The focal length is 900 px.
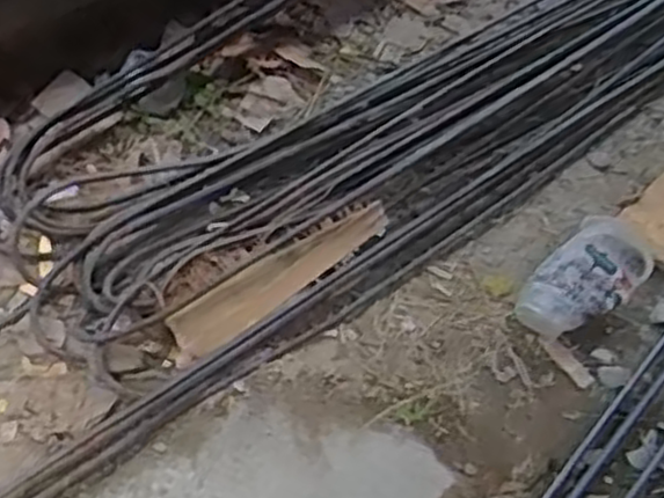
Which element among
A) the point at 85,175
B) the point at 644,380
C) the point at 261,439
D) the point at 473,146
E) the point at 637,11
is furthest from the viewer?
the point at 637,11

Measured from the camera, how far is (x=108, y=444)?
2.778ft

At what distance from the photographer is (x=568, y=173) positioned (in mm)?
1186

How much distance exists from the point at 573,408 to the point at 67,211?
60.7cm

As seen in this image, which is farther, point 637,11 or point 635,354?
point 637,11

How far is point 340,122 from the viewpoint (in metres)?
1.164

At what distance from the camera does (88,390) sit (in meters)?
0.886

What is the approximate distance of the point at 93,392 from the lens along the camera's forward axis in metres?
0.884

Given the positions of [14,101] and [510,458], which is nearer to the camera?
[510,458]

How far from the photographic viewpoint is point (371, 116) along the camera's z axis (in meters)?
1.175

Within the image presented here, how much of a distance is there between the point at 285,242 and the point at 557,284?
0.304 m

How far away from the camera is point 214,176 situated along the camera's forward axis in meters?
1.106

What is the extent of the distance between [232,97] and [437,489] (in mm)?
618

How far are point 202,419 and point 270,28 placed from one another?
0.638 metres

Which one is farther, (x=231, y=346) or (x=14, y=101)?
(x=14, y=101)

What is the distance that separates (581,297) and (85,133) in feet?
2.065

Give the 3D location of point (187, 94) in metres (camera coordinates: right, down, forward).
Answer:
(-0.195, -0.208, 1.216)

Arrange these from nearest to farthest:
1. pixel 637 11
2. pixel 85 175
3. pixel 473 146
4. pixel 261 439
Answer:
pixel 261 439 < pixel 85 175 < pixel 473 146 < pixel 637 11

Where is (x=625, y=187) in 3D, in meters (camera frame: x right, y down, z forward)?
(0.385, -0.081, 1.183)

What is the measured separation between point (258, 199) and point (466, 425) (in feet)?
1.224

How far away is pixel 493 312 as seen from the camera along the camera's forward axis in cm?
101.6

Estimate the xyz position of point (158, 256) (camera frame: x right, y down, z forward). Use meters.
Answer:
(-0.191, 0.008, 0.995)

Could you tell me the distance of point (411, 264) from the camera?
104.9 centimetres
